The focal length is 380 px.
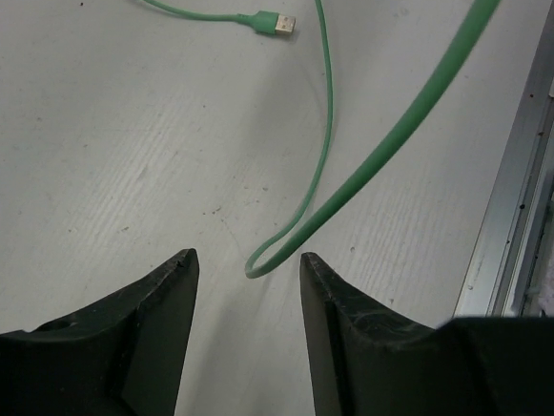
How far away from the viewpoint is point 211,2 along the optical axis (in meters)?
0.282

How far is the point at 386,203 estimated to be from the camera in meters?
0.242

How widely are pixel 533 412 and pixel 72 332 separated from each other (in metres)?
0.071

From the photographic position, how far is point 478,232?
24.0cm

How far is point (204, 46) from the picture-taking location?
0.886ft

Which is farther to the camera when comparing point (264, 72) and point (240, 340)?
point (264, 72)

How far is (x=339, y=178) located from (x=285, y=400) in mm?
136

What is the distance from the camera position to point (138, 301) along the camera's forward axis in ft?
0.298

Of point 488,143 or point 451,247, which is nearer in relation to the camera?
point 451,247

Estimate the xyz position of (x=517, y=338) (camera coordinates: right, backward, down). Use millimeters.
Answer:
(22, -35, 12)

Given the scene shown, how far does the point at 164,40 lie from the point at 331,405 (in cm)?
26.6

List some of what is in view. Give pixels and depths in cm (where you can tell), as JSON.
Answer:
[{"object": "small plug", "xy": [277, 24], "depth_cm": 27.4}, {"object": "cable", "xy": [329, 129]}, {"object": "metal rail", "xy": [516, 206], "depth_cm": 24.9}]

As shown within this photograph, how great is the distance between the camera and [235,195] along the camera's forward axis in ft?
0.779

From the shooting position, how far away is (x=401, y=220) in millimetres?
239

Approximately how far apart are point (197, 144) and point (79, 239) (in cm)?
9.5

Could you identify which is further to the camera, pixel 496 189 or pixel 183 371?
pixel 496 189

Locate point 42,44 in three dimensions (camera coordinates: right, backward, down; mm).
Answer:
(-169, -263, -118)

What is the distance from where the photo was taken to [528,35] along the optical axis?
28.9cm
